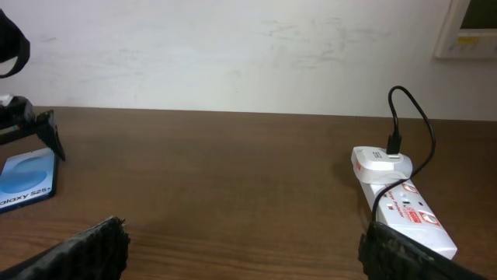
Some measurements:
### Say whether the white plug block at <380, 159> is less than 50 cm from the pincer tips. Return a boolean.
True

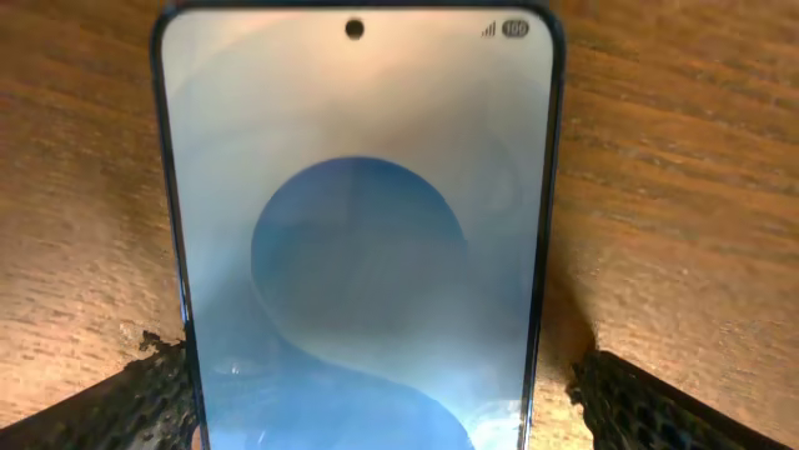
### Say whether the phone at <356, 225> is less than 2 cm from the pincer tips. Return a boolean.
False

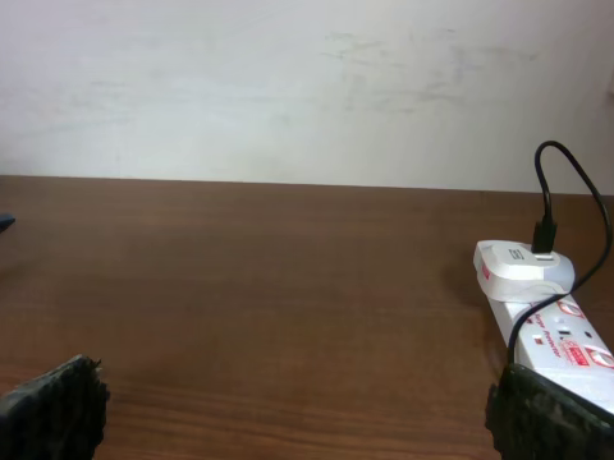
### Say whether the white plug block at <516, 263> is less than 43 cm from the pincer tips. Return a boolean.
True

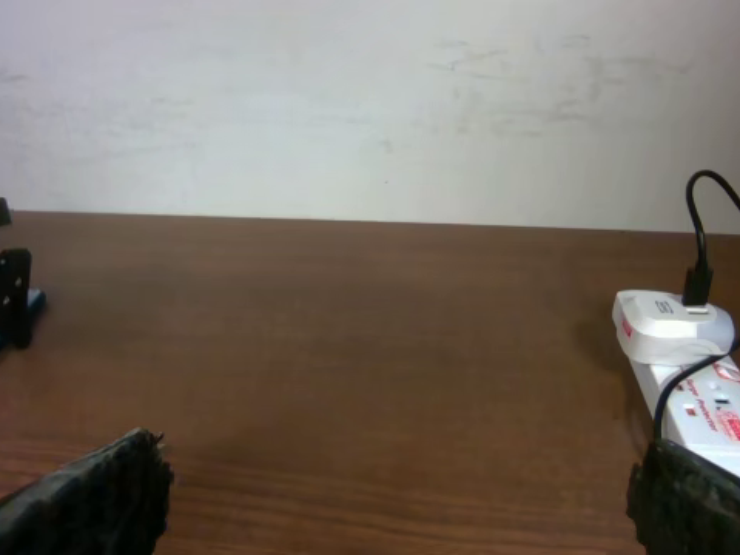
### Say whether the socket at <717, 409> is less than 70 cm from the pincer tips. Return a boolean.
True

